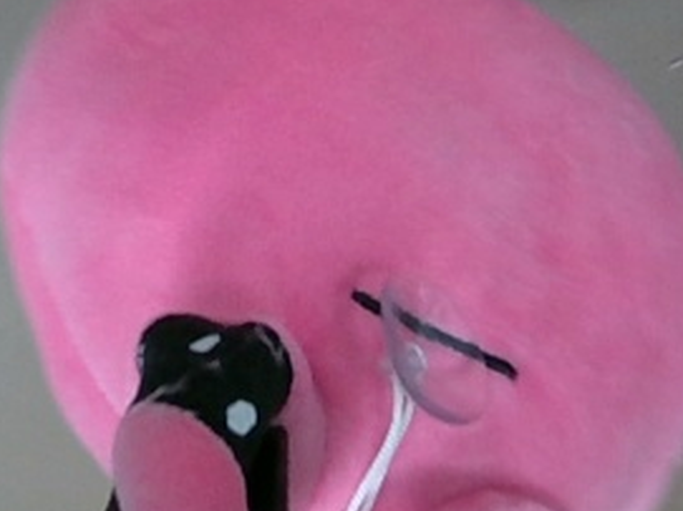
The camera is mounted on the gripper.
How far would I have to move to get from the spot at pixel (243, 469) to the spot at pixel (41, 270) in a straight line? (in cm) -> 15.7 cm
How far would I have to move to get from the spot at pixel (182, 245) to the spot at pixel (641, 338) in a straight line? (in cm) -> 14.3 cm
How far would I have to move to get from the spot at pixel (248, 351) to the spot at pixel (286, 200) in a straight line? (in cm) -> 9.5 cm
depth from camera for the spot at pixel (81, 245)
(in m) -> 0.258 m
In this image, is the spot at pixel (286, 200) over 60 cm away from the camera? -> no
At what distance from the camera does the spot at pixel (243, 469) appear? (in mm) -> 139 mm
